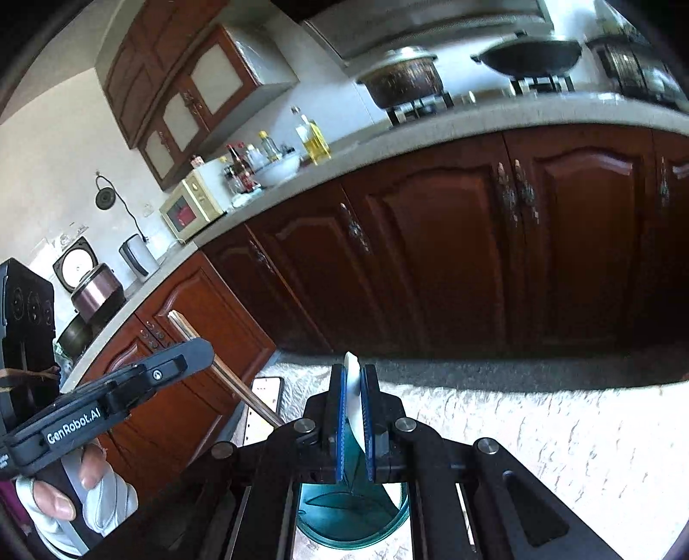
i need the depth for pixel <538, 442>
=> 168mm.
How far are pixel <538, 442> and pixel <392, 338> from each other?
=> 773mm.
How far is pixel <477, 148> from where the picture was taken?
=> 421mm.
